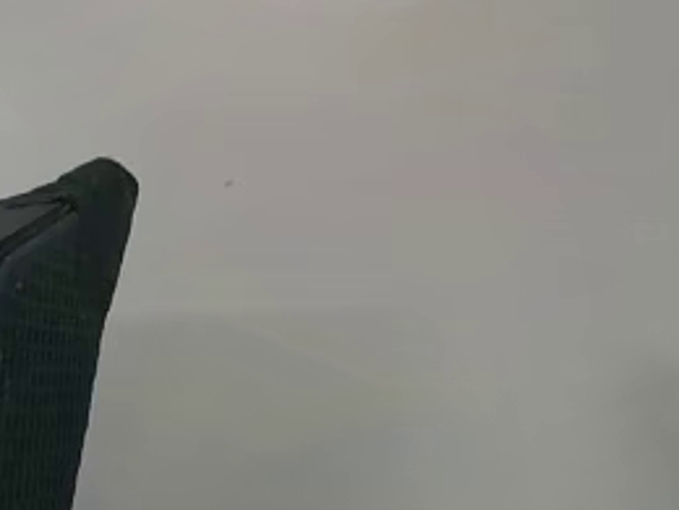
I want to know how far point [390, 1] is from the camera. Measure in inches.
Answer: about 7.8 inches
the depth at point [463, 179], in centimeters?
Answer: about 17.0 centimeters
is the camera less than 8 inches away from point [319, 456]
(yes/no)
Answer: yes
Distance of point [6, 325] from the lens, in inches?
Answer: about 3.0 inches
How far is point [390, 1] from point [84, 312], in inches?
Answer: about 4.9 inches
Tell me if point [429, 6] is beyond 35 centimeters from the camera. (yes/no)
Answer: no
